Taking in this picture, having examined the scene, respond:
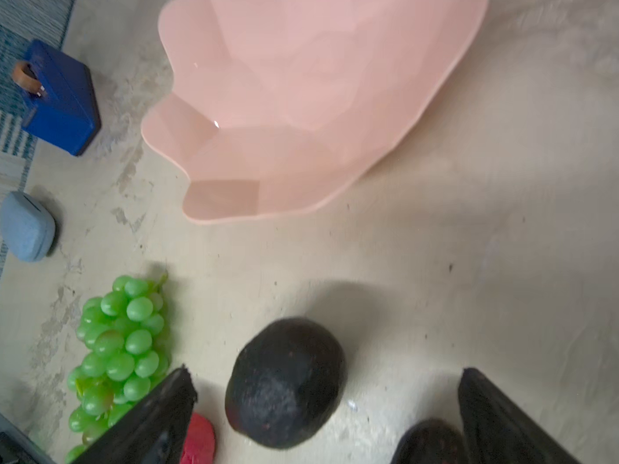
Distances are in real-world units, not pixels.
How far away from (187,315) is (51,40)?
2.323 ft

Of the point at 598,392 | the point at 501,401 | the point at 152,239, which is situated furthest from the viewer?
the point at 152,239

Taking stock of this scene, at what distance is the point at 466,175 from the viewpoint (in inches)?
6.85

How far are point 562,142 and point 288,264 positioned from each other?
0.185 metres

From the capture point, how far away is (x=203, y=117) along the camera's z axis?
0.257 meters

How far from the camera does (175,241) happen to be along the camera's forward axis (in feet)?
1.000

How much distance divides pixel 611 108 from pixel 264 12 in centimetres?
26.2

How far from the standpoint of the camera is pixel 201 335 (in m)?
0.265

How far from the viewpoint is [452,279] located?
17.0 centimetres

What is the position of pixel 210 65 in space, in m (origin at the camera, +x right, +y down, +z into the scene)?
(-0.089, -0.142, 0.270)

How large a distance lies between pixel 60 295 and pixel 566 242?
0.529 metres

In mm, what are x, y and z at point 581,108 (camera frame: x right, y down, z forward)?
(147, -62, 149)

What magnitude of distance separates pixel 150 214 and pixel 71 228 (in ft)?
0.579

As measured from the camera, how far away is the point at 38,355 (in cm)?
41.0

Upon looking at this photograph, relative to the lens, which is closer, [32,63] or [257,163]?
[257,163]

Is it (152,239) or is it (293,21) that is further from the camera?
(152,239)

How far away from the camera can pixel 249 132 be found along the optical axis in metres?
0.252

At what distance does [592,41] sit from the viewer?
0.495 ft

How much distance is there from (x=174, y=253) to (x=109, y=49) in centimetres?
38.0

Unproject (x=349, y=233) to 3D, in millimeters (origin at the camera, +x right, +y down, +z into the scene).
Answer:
(29, 1, 208)

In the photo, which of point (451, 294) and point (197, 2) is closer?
point (451, 294)

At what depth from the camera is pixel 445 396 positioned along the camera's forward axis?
0.534 feet

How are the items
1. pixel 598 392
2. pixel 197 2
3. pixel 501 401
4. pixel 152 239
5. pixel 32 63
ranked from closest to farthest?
pixel 501 401
pixel 598 392
pixel 197 2
pixel 152 239
pixel 32 63
